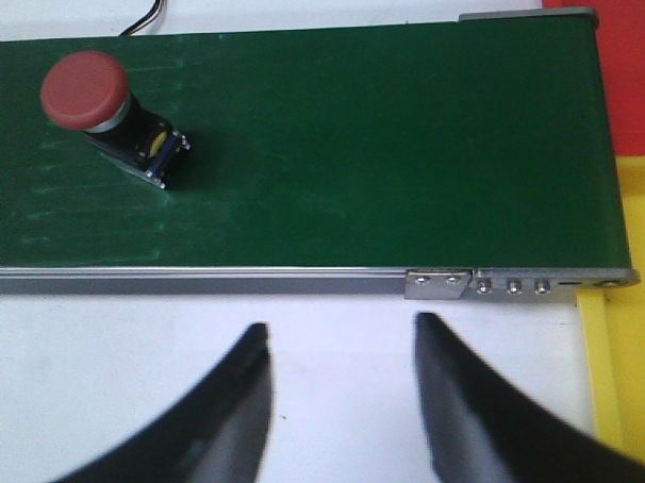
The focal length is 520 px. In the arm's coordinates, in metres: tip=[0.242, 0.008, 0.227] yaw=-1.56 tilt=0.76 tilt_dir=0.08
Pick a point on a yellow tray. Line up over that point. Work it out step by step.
Yellow tray: pixel (630, 323)
Spot straight below the gripper: (373, 408)
Error right in the image ≈ 0.153 m
Error up in the image ≈ 0.044 m
Image right, in the arm's axes = (cos(yaw), sin(yaw)) = (cos(-1.56), sin(-1.56)) = (0.011, -1.000)
Image up, in the arm's axes = (-sin(yaw), cos(yaw)) = (1.000, 0.011)
Move = error right × image right + error up × image up = 0.153 × (0.011, -1.000) + 0.044 × (1.000, 0.011) = (0.046, -0.153) m
Target = tip + move = (0.242, 0.008) + (0.046, -0.153) = (0.288, -0.145) m
Length of the move = √(0.046² + (-0.153)²) = 0.160 m
Lined up before the move (within 0.02 m)? 0.160 ≥ 0.02, so no
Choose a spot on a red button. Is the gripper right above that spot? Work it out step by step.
Red button: pixel (83, 89)
Spot straight below the gripper: (373, 408)
Error right in the image ≈ -0.112 m
Error up in the image ≈ 0.119 m
Image right, in the arm's axes = (cos(yaw), sin(yaw)) = (cos(-1.56), sin(-1.56)) = (0.011, -1.000)
Image up, in the arm's axes = (-sin(yaw), cos(yaw)) = (1.000, 0.011)
Move = error right × image right + error up × image up = -0.112 × (0.011, -1.000) + 0.119 × (1.000, 0.011) = (0.118, 0.113) m
Target = tip + move = (0.242, 0.008) + (0.118, 0.113) = (0.360, 0.121) m
Length of the move = √(0.118² + 0.113²) = 0.163 m
Lined up (within 0.02 m)? 0.163 ≥ 0.02, so no
